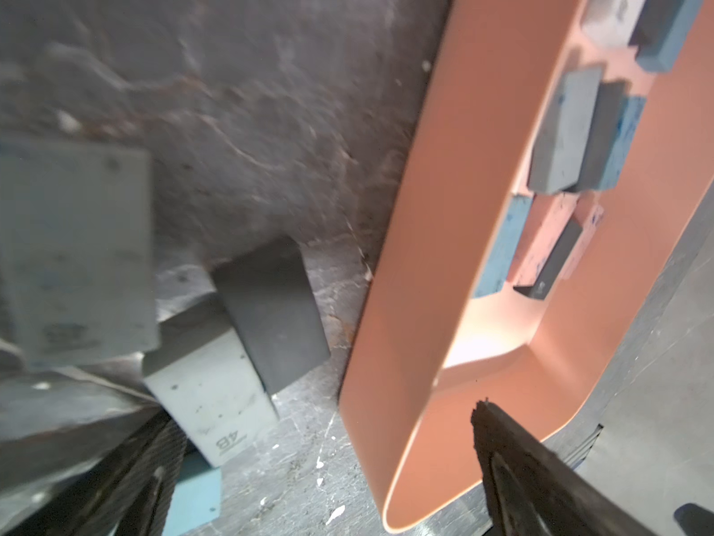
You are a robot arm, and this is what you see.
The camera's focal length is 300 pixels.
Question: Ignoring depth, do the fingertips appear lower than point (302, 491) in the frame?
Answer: No

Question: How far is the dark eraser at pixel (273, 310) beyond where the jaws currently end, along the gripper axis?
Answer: About 8 millimeters

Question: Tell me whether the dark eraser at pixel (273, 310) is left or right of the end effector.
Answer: Left

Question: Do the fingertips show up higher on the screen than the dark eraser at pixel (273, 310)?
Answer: No

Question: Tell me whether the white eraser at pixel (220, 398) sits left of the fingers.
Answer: Yes

